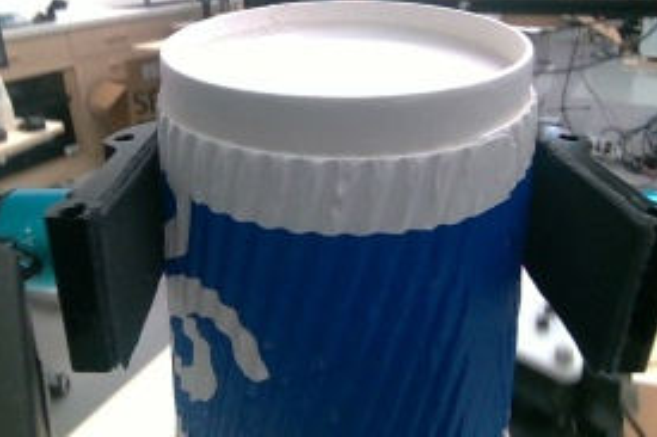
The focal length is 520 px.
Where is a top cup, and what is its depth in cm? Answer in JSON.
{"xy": [350, 259], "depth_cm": 7.0}
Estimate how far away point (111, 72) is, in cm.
292.5
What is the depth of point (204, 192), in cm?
7.6
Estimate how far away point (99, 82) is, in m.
2.850
